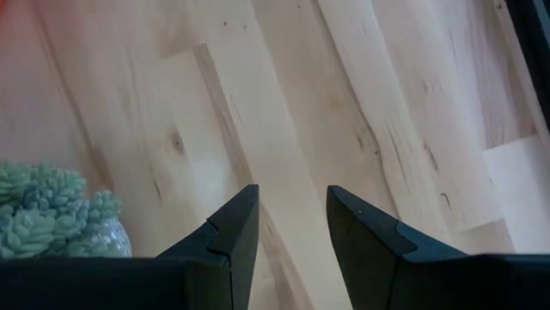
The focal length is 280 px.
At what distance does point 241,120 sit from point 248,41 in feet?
0.20

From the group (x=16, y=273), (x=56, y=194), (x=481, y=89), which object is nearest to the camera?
(x=16, y=273)

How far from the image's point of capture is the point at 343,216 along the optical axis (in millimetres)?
89

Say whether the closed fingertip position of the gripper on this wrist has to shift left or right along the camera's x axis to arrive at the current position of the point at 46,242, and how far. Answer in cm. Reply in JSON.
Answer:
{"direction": "left", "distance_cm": 11.6}

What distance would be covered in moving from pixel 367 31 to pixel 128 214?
9.40 inches

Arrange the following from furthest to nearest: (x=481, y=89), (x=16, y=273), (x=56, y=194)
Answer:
1. (x=481, y=89)
2. (x=56, y=194)
3. (x=16, y=273)

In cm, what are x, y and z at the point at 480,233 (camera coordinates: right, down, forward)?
(16.2, 6.2, 21.5)

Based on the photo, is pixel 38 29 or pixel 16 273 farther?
pixel 38 29

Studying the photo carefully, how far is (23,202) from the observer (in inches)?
5.23

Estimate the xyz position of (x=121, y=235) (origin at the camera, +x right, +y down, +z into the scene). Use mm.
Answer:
(-108, 59, 199)

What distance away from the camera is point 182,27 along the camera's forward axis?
220mm

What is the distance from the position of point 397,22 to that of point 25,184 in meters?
0.26

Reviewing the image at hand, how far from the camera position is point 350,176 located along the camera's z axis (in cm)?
21.8

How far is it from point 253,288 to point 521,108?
9.88 inches

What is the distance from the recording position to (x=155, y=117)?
0.22 metres

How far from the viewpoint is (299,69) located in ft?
0.71

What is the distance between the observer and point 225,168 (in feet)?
0.72

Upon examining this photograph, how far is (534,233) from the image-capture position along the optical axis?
21.4 centimetres

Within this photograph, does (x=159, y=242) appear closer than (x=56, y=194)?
No

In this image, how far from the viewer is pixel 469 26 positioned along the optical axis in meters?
0.21

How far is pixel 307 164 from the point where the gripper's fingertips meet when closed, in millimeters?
111

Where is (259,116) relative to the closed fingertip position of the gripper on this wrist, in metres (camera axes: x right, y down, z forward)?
(-0.021, -0.047, 0.110)

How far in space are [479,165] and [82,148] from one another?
12.39 inches

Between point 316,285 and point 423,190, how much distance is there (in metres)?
0.11

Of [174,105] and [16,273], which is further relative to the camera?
[174,105]

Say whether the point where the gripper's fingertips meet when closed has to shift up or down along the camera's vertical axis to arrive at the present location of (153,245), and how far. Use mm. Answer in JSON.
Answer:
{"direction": "down", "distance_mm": 56}

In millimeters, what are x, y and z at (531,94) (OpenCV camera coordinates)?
(199, -46, 212)
